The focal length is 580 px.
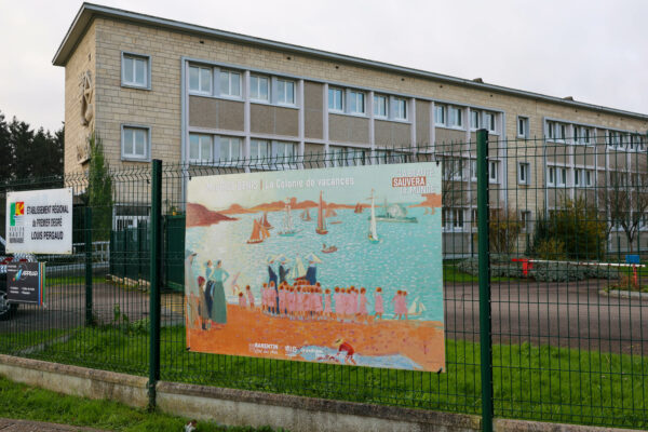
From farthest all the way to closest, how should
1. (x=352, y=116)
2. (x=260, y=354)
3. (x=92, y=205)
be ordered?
(x=352, y=116)
(x=92, y=205)
(x=260, y=354)

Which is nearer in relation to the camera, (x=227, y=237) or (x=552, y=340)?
(x=227, y=237)

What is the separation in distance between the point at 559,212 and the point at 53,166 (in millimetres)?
66553

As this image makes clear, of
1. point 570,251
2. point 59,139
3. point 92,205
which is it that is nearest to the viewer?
point 570,251

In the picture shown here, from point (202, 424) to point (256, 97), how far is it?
26769 millimetres

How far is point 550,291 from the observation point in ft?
15.9

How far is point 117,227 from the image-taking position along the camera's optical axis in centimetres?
723

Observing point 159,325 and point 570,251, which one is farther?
point 159,325

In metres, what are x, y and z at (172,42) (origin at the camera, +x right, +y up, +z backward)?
(-7.23, 8.26, -27.86)

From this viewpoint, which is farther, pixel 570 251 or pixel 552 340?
pixel 552 340

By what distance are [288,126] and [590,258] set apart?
27.9m

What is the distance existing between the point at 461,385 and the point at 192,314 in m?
2.73

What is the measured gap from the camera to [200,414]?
5.54 m

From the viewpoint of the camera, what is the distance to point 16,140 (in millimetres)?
62969

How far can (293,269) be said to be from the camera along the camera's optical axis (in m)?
5.30

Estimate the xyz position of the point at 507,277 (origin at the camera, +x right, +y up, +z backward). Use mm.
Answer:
(1534, -511, -4898)

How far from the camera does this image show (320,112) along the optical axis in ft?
107

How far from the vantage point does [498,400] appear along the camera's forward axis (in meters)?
4.92

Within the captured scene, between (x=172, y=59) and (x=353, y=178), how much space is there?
25.0 metres

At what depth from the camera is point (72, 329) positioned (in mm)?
7520

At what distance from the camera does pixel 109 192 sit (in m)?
6.87

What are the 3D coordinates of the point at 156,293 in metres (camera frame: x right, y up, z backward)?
(-1.76, -0.81, -6.12)

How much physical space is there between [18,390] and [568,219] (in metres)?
6.12
